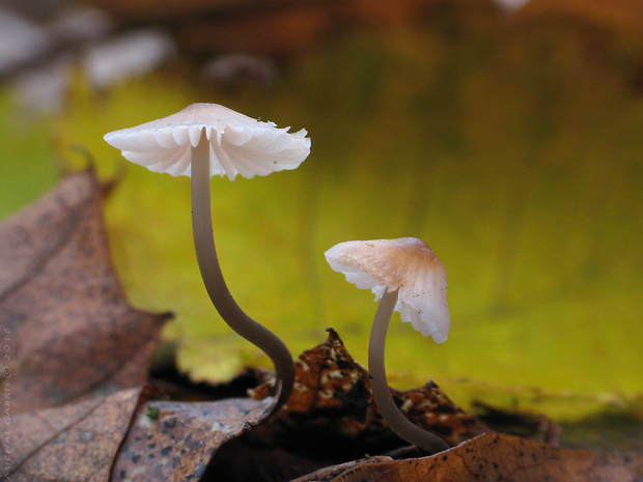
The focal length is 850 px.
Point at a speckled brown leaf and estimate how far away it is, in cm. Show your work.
Location: (355, 405)
Opposite edges: (253, 393), (487, 430)
Span in pixels = √((487 − 253)² + (430 − 393)²) = 237 px
Real span ≈ 3.1 cm
Distance = focal length × real span / span in pixels = 850 × 3.1 / 237 = 11.1 cm
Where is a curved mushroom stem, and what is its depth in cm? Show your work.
Location: (220, 283)
Opposite edges: (193, 148), (282, 403)
Span in pixels = √((282 − 193)² + (403 − 148)²) = 270 px
Real span ≈ 3.5 cm
Distance = focal length × real span / span in pixels = 850 × 3.5 / 270 = 11.0 cm
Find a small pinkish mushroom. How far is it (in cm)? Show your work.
Location: (208, 158)
Opposite edges: (194, 104), (281, 402)
Span in pixels = √((281 − 194)² + (402 − 104)²) = 310 px
Real span ≈ 4.0 cm
Distance = focal length × real span / span in pixels = 850 × 4.0 / 310 = 11.0 cm
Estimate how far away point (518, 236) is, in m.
0.148
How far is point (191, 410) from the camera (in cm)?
10.9
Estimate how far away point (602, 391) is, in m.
0.124
